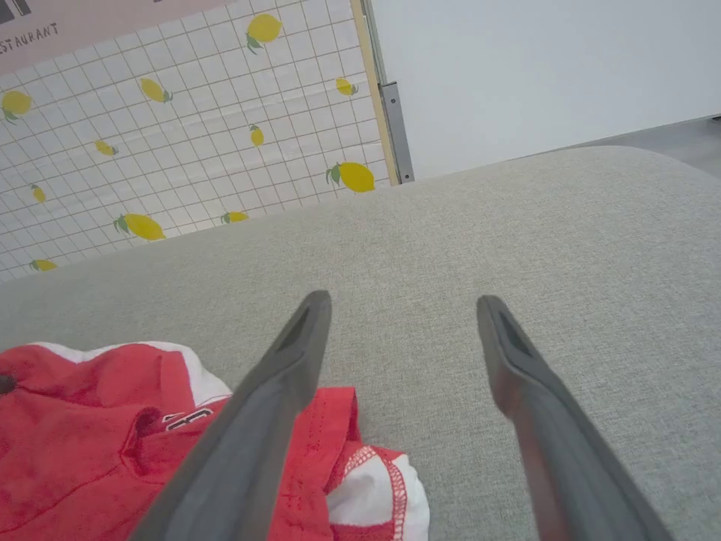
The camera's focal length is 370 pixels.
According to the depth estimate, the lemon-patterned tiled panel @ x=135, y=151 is ninety-one centimetres from the camera.
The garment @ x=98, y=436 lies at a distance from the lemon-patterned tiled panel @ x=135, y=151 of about ninety-one centimetres.
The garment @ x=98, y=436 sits nineteen centimetres from the camera.
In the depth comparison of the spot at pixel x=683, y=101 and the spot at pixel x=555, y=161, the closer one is the spot at pixel x=555, y=161.
